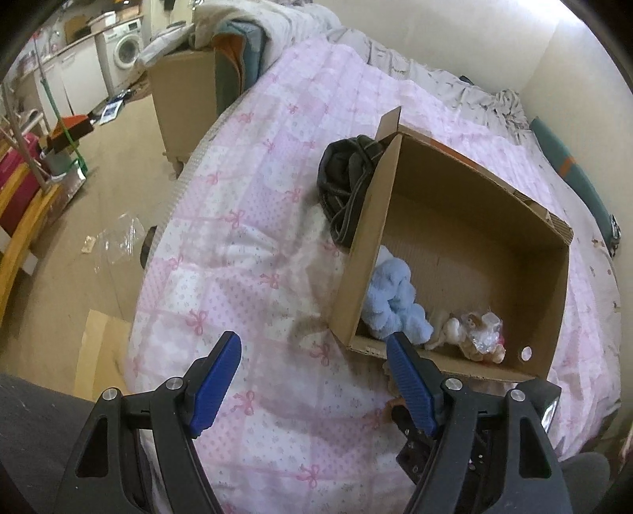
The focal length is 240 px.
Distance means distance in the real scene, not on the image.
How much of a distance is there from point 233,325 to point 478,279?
0.997 ft

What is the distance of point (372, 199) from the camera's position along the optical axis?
215 mm

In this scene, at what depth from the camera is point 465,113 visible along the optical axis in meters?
0.696

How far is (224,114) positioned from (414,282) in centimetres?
42.6

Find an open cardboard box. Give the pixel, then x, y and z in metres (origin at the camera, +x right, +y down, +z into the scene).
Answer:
[467,186], at (0.157, -0.085, 0.203)

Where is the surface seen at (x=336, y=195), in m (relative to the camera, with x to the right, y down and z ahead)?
(0.028, -0.093, 0.296)

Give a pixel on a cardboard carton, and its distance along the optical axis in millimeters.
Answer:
[186,103], 568 millimeters

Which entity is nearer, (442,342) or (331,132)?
(442,342)

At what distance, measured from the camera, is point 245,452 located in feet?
0.514

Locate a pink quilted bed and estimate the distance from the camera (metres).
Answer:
[253, 222], 0.270 metres

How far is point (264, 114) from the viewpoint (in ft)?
1.103

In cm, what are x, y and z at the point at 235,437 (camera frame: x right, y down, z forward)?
(-6.8, 14.6, 16.6)

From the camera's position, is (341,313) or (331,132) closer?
(341,313)

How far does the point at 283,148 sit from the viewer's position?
33.4 cm

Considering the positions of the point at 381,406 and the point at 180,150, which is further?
the point at 180,150

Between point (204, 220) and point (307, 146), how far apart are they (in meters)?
0.206

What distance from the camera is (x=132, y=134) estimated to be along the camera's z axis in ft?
3.371

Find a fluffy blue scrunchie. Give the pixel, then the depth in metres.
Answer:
(392, 301), 0.228 metres

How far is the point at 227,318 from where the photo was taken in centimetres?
22.1

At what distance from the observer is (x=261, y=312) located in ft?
0.744

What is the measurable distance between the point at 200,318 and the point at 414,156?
0.834 feet

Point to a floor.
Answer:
(107,206)
